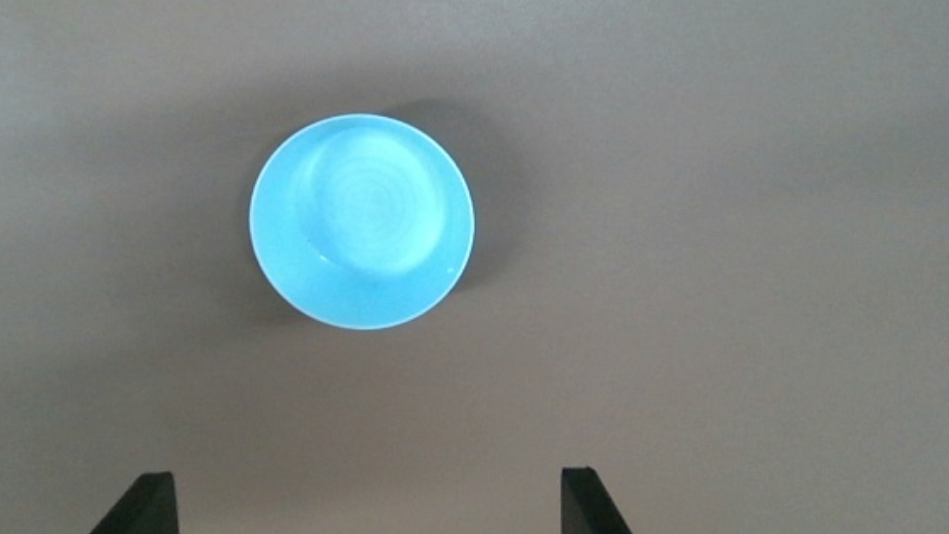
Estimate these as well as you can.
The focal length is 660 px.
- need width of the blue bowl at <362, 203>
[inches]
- I'd estimate 4.8 in.
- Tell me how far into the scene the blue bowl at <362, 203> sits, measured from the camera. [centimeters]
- Depth: 39.2 cm.
